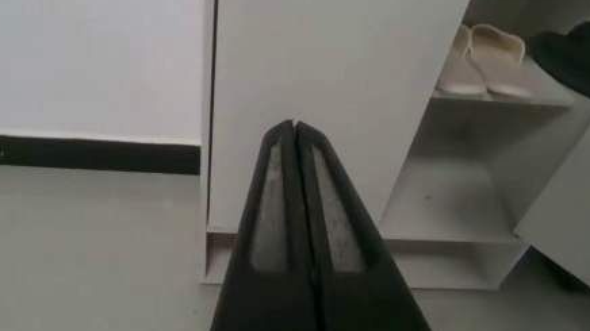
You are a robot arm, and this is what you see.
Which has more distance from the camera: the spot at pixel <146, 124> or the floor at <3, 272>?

For the floor at <3, 272> versus the spot at pixel <146, 124>, the deeper object is the spot at pixel <146, 124>.

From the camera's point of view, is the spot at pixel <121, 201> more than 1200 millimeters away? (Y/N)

N

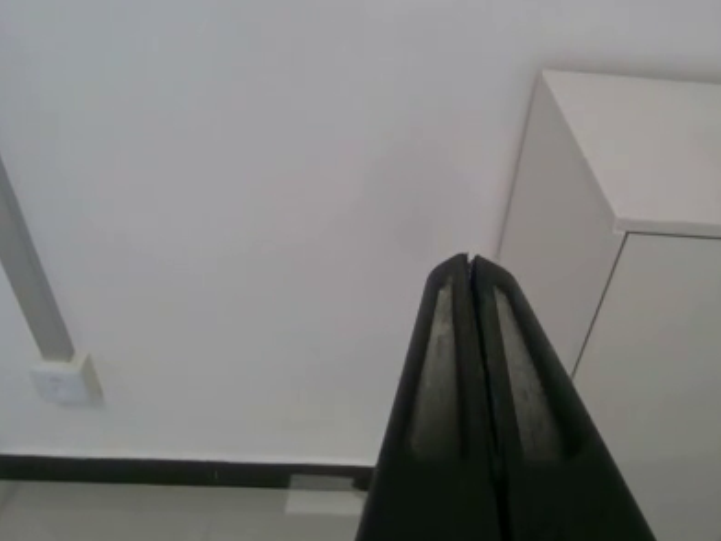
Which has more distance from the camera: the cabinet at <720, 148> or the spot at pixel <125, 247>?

For the spot at pixel <125, 247> versus the cabinet at <720, 148>, the deeper object is the spot at pixel <125, 247>.

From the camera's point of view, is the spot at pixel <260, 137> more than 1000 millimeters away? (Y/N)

N

